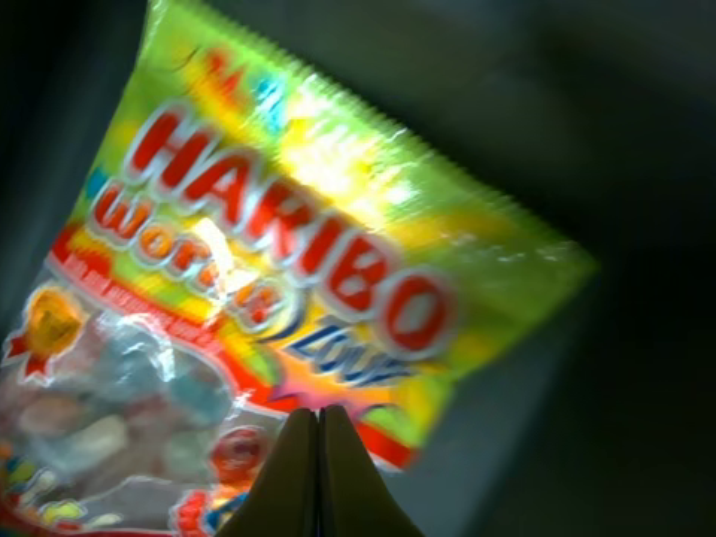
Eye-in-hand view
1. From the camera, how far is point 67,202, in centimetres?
Around 15.2 cm.
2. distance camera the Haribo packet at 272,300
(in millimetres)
That's 139 mm.
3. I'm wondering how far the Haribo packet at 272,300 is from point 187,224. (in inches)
It comes to 1.3 in.
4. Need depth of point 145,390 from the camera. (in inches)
It's 5.5 in away.
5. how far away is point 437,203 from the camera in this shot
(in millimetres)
Its depth is about 143 mm.
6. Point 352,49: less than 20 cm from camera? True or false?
true
